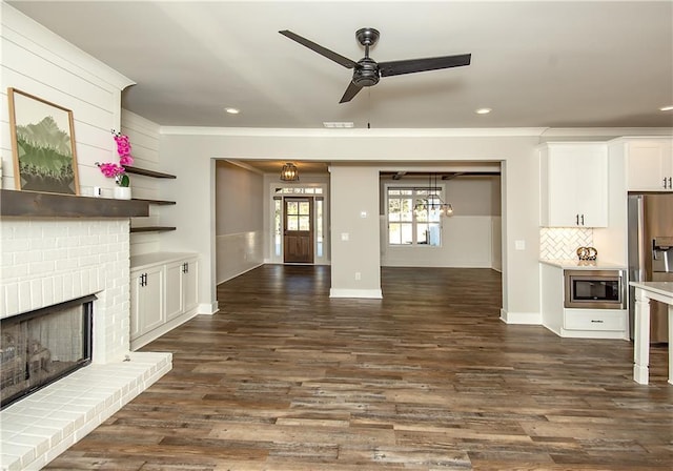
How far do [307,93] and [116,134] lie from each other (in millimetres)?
1835

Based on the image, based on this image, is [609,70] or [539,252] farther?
[539,252]

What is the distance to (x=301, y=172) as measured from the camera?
10609 millimetres

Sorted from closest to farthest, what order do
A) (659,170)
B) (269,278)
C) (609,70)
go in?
1. (609,70)
2. (659,170)
3. (269,278)

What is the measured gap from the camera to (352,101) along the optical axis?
3.73 meters

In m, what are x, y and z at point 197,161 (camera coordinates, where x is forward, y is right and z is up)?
(5.08, -2.03, 1.08)

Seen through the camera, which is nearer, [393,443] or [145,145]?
[393,443]

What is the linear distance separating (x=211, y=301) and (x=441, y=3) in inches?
183

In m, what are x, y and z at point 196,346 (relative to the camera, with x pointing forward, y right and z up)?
(3.87, -1.56, -1.23)

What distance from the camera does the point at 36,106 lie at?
244cm

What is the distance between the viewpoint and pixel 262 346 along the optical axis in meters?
3.90

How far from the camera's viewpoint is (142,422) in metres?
2.41

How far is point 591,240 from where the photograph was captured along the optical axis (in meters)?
4.79

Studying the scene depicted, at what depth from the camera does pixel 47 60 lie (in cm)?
257

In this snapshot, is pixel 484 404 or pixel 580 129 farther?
pixel 580 129

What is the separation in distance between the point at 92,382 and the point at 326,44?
309 centimetres

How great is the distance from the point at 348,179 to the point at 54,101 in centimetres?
440

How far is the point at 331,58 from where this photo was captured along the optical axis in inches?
82.3

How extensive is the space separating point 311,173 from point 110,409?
8886 millimetres

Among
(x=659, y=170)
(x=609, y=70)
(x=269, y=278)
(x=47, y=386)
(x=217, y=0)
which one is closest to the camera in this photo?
(x=217, y=0)

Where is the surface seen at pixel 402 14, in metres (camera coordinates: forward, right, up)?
(2.19, 0.41, 1.39)

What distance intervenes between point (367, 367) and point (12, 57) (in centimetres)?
360

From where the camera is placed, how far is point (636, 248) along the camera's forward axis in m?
4.03
